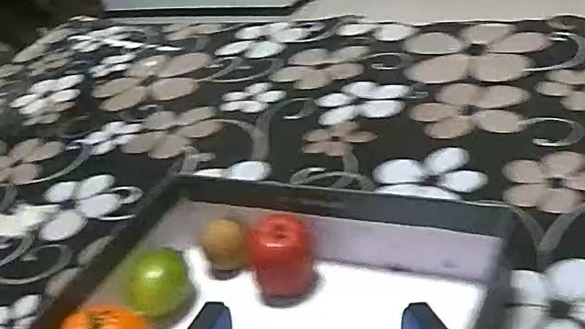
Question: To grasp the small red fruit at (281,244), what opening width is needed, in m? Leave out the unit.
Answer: 0.028

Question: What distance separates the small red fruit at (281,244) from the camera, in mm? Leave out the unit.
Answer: 295

